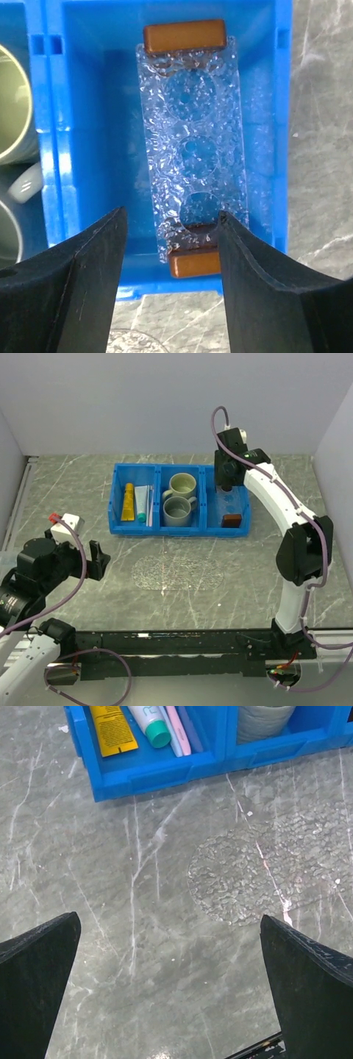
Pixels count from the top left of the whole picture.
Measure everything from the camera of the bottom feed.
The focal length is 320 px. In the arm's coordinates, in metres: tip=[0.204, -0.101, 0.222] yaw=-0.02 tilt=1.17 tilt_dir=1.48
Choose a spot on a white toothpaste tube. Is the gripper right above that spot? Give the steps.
White toothpaste tube: pixel (150, 722)
Going straight down, the gripper lands at: (143, 951)
Error right in the picture ≈ -0.007 m (measured in the arm's xy plane; from this camera angle, the point appears right of the landing spot)
Error up in the picture ≈ 0.270 m
Picture right, in the arm's axes = (cos(yaw), sin(yaw)) = (cos(-0.02), sin(-0.02)) = (1.000, -0.020)
Picture up, in the arm's axes = (-sin(yaw), cos(yaw)) = (0.020, 1.000)
Move = error right * picture right + error up * picture up = -0.007 * (1.000, -0.020) + 0.270 * (0.020, 1.000) = (-0.002, 0.270) m
Goal = tip + move = (0.204, -0.101) + (-0.002, 0.270) = (0.202, 0.169) m
Length of the move = sqrt((-0.002)^2 + 0.270^2) = 0.270 m
Lined up (within 0.02 m)? 0.270 >= 0.02, so no
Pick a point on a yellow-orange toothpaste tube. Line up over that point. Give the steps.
Yellow-orange toothpaste tube: pixel (112, 721)
Going straight down, the gripper lands at: (143, 951)
Error right in the picture ≈ -0.055 m
Error up in the picture ≈ 0.277 m
Picture right, in the arm's axes = (cos(yaw), sin(yaw)) = (cos(-0.02), sin(-0.02)) = (1.000, -0.020)
Picture up, in the arm's axes = (-sin(yaw), cos(yaw)) = (0.020, 1.000)
Move = error right * picture right + error up * picture up = -0.055 * (1.000, -0.020) + 0.277 * (0.020, 1.000) = (-0.049, 0.278) m
Goal = tip + move = (0.204, -0.101) + (-0.049, 0.278) = (0.155, 0.177) m
Length of the move = sqrt((-0.049)^2 + 0.278^2) = 0.282 m
Lined up before the move (within 0.02 m)? 0.282 >= 0.02, so no
